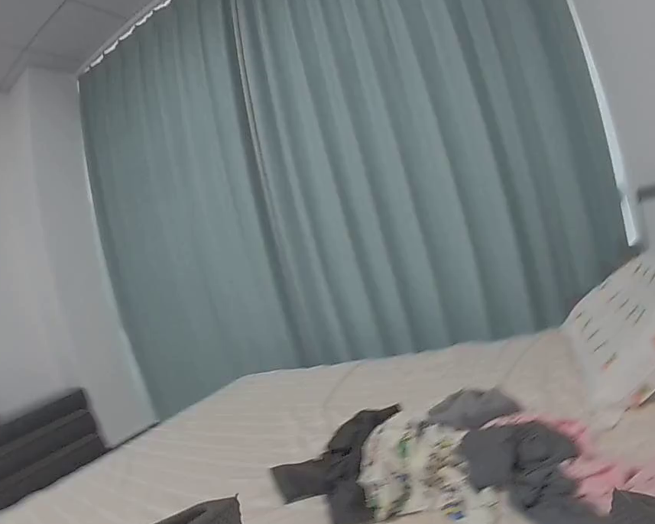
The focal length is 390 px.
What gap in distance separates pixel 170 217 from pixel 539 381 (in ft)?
7.825

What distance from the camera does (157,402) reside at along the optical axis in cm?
294.5

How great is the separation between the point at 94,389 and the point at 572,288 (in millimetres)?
3136

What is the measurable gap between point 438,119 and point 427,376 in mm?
1161

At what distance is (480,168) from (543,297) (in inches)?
25.75

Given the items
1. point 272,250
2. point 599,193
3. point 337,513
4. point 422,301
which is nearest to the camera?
point 337,513

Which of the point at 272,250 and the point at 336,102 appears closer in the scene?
the point at 336,102

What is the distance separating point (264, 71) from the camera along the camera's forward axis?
2.145m

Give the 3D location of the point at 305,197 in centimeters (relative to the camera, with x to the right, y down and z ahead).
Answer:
(-11.9, -33.4, 208.8)

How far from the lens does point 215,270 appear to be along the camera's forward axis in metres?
2.435

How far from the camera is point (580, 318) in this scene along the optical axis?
1029mm

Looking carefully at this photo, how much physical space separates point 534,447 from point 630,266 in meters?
0.815

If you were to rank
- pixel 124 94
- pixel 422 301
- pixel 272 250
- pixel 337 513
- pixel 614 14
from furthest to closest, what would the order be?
pixel 124 94
pixel 272 250
pixel 422 301
pixel 614 14
pixel 337 513

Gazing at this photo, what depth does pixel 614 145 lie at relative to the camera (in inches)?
53.54

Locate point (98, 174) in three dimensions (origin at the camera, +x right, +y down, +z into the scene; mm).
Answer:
(-1783, -688, 2944)

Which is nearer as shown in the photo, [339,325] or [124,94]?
[339,325]

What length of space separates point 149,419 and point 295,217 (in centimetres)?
210.8

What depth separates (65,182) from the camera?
2.839 m

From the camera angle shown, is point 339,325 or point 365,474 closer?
point 365,474

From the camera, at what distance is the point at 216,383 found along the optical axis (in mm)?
2569

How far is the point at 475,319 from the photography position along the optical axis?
1.728 metres

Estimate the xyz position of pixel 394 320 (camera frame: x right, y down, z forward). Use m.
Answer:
(0.326, 0.286, 1.910)

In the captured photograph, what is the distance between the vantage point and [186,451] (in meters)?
1.194
